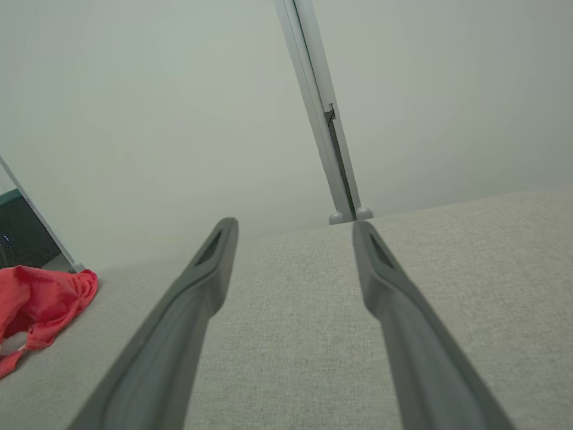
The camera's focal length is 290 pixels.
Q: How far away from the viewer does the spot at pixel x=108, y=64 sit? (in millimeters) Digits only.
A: 692
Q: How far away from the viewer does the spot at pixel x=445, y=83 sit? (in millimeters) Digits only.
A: 543
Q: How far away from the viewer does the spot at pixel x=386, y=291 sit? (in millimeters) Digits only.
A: 78
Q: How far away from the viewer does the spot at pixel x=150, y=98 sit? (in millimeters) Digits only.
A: 707
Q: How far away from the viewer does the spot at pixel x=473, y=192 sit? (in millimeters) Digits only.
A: 623
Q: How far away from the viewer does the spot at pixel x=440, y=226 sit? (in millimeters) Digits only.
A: 348
